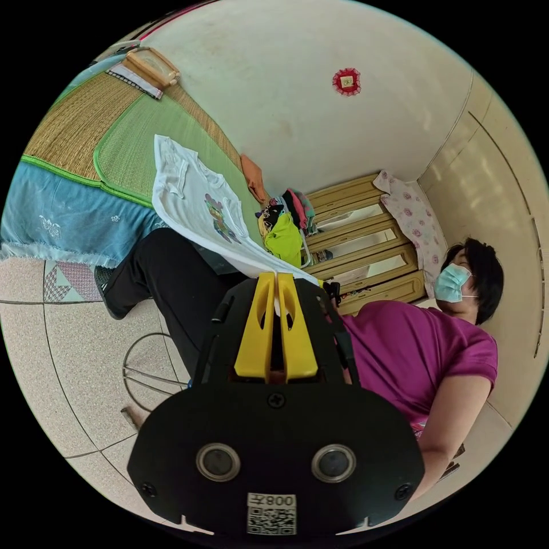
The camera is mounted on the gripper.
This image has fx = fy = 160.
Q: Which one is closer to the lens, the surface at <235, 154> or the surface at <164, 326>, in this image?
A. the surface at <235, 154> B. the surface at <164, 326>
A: B
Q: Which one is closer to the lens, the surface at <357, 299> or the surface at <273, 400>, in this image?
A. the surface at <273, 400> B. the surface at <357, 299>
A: A
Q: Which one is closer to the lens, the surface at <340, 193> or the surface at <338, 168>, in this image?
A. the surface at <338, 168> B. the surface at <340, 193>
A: A
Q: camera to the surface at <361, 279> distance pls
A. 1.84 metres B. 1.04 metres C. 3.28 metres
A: A
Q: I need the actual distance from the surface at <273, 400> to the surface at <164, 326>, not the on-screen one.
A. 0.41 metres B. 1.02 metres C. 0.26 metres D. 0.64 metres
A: B
